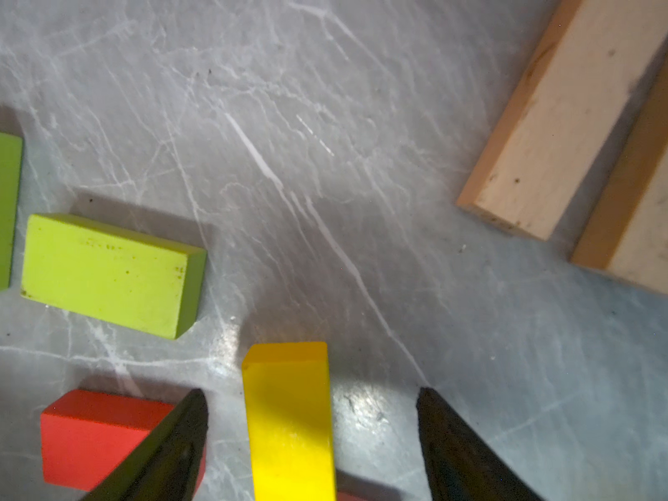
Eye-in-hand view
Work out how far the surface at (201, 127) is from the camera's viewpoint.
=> ~4 in.
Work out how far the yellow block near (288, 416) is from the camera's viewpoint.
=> ~4 in.
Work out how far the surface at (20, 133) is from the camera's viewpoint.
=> ~4 in.
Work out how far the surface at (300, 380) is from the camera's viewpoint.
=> ~4 in.
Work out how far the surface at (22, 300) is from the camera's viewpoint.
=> ~4 in.
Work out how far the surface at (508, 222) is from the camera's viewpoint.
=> ~4 in.
